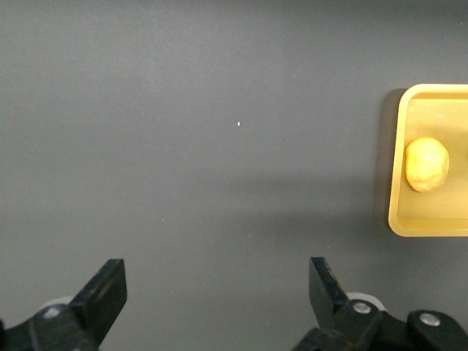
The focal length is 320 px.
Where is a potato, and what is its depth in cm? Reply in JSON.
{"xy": [426, 165], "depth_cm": 50.4}
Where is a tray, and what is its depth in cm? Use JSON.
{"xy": [401, 165], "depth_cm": 55.1}
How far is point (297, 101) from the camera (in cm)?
53.7
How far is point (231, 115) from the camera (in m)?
0.539
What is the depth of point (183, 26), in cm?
51.2
